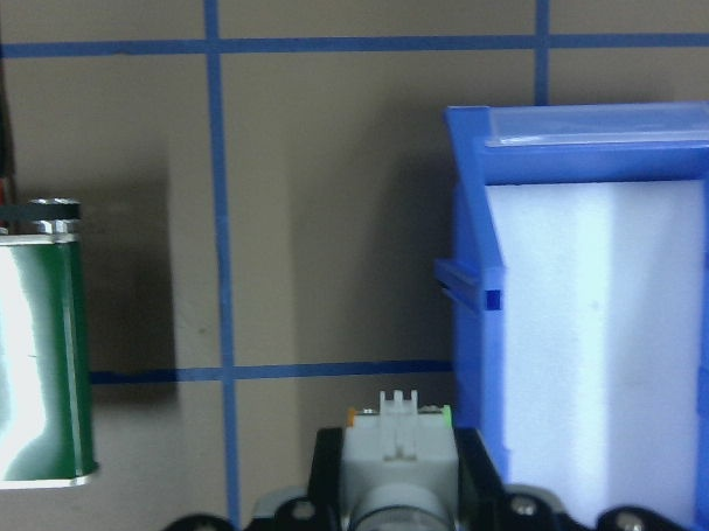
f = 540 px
What is the distance between the camera and pixel (394, 335)? 16 inches
Camera distance of pixel (1, 273)? 13 inches
I want to know how far pixel (381, 225) is from the camera. 16 inches
In terms of depth, which comes first from the camera: pixel (640, 470) or pixel (475, 169)? pixel (475, 169)
How far away does pixel (162, 392) sit from the point where this was shot? 16 inches
Quick one: depth of pixel (220, 175)? 16 inches
Along the viewing direction, how far away is the brown table located at (332, 215)? 16 inches
